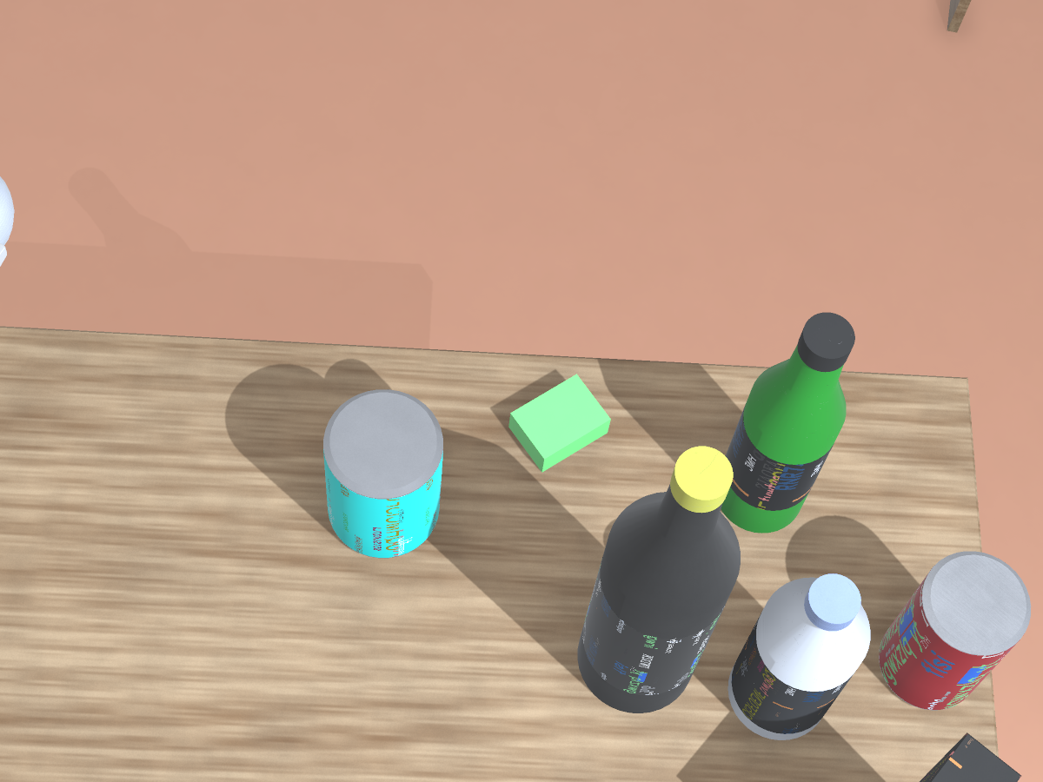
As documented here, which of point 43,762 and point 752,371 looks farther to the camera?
point 752,371

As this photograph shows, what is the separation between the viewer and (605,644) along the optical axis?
1161 mm

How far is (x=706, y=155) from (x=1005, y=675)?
775mm

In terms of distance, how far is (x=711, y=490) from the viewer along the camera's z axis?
0.983m

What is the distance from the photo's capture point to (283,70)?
2.571 metres

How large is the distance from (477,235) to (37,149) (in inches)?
22.73

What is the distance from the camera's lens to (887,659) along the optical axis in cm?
124.2

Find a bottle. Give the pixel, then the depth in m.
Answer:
[788,428], 1.167 m

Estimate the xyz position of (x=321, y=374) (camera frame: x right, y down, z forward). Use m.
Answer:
(-0.138, -0.011, 1.332)

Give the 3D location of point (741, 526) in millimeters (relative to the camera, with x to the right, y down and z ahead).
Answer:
(148, 91, 1300)

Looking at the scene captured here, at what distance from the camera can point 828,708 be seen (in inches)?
47.73

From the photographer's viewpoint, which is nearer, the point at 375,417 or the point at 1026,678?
the point at 375,417

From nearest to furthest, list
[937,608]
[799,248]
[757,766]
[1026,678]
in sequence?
[937,608] → [757,766] → [1026,678] → [799,248]

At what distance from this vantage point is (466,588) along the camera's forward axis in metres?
1.271

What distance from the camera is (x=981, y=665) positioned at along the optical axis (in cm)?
116.6

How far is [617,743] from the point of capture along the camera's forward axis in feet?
4.041

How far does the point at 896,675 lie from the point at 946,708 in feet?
0.149

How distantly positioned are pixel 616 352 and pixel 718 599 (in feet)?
4.439
